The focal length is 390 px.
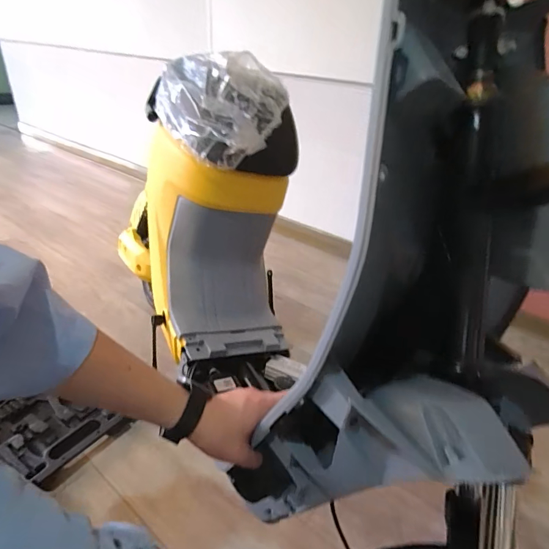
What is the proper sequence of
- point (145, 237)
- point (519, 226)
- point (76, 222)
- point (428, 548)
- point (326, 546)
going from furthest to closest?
point (76, 222)
point (145, 237)
point (326, 546)
point (428, 548)
point (519, 226)

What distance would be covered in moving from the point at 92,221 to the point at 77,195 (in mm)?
343

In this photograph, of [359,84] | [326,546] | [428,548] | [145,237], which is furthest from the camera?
[359,84]

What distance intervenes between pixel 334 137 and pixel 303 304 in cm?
74.6

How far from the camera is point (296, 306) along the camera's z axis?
4.601ft

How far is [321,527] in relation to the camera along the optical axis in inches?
29.59

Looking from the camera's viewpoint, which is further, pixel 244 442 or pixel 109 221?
pixel 109 221

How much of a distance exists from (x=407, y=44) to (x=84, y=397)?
43.8cm

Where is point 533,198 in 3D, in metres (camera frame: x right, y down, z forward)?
(0.220, -0.065, 0.333)

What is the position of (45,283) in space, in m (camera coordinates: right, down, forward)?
(-0.210, 0.009, 0.360)

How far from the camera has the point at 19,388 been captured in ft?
1.063

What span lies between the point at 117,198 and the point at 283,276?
1098 millimetres

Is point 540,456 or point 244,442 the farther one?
point 540,456

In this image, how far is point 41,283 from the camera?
35.6cm

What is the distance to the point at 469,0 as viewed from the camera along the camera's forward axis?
39.5cm

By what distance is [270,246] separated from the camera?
1799 mm

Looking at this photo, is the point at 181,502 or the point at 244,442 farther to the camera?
the point at 181,502

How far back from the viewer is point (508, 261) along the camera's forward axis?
0.392m

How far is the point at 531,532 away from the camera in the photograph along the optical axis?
0.768 metres

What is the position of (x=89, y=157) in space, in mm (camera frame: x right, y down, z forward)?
(-1197, -758, 2540)

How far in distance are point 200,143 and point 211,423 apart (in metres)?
0.461

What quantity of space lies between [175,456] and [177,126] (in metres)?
0.683

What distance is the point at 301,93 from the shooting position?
1.568 meters
